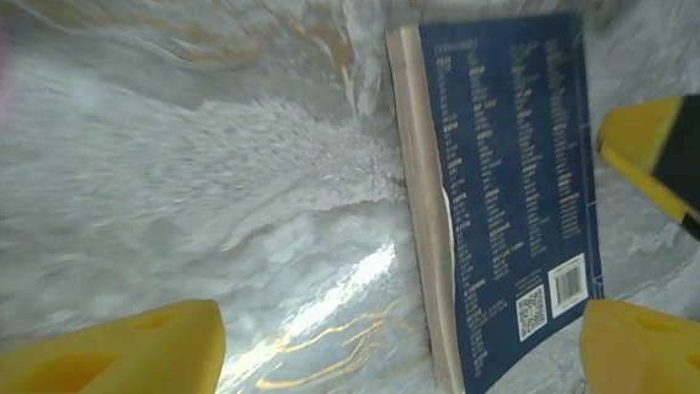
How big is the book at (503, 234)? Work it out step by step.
True size ≈ 18.1 cm
Opposite edges: (482, 21), (516, 361)
Size in pixels = √((516 − 482)² + (361 − 21)²) = 342 px
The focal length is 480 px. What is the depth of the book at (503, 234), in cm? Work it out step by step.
Depth = focal length × true size / size in pixels = 480 × 18.1 / 342 = 25.4 cm
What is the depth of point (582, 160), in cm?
28.8
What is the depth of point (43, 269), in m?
0.159
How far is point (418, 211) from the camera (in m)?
0.226
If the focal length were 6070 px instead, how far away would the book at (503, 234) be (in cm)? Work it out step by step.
Depth = focal length × true size / size in pixels = 6070 × 18.1 / 342 = 321.2 cm
